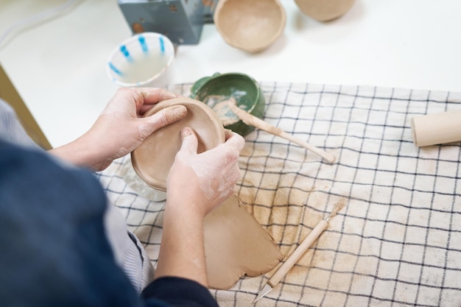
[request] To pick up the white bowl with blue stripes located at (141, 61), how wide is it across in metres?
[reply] 0.13
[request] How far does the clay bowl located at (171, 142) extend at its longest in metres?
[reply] 0.14
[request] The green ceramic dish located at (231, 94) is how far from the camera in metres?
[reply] 1.26
